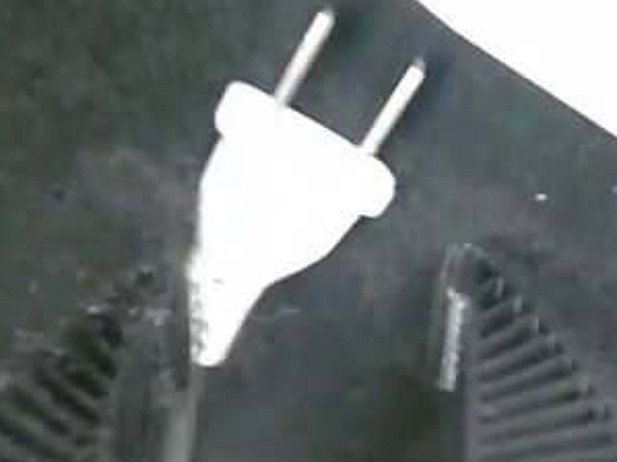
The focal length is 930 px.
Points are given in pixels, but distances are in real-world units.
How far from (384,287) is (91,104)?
0.049 m

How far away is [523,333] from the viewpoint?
0.114 m

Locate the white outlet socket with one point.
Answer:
(605,23)

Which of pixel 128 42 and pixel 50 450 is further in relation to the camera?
pixel 128 42

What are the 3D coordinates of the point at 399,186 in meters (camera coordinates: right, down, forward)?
(0.013, -0.006, 0.131)

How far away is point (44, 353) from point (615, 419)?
0.062 meters

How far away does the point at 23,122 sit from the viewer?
12.7 centimetres

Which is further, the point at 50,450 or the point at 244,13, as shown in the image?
the point at 244,13

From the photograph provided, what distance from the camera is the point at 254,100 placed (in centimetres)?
12.5

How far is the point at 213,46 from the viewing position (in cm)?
12.3

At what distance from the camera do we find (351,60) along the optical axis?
124mm

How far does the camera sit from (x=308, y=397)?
144mm

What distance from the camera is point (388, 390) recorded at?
14.4 cm

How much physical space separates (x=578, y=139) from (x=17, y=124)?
7.7cm

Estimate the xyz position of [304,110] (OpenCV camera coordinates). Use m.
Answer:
(-0.001, -0.016, 0.127)

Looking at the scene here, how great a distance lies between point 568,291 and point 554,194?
0.015m

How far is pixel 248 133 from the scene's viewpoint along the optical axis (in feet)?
0.415
